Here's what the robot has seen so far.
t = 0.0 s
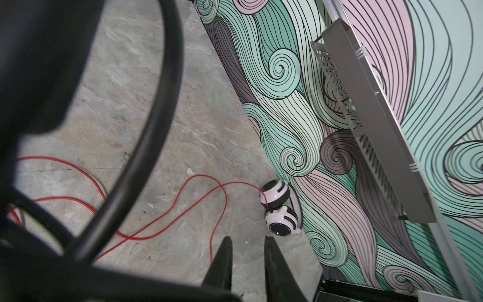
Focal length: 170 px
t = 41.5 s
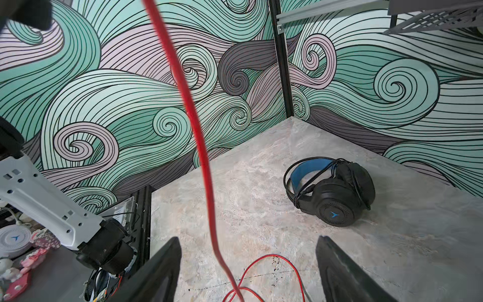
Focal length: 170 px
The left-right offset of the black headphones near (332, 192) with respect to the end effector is 17.7 centimeters to the right.
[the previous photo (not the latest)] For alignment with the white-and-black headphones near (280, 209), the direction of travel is right.
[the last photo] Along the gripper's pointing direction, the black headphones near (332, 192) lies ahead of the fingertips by 21.4 centimeters.
